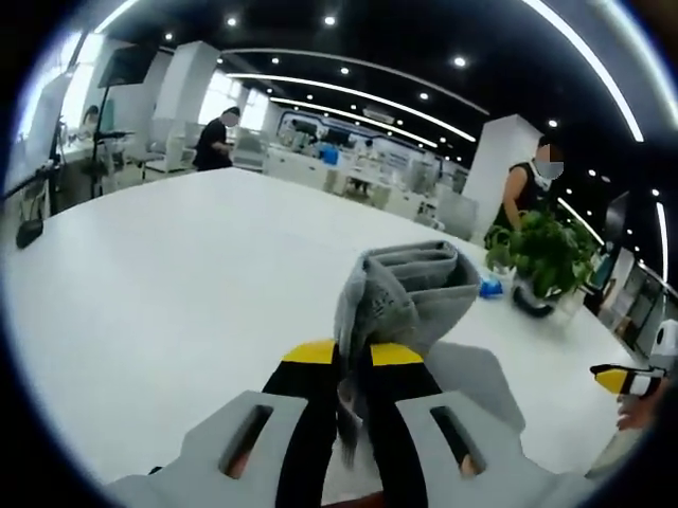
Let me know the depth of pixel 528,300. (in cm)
about 45.7 centimetres
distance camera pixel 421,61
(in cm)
about 235.2 centimetres
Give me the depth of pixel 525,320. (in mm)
about 442 millimetres
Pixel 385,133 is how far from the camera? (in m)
about 5.321 metres
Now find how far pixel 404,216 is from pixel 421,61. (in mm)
about 2410 millimetres
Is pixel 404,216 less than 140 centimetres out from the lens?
no
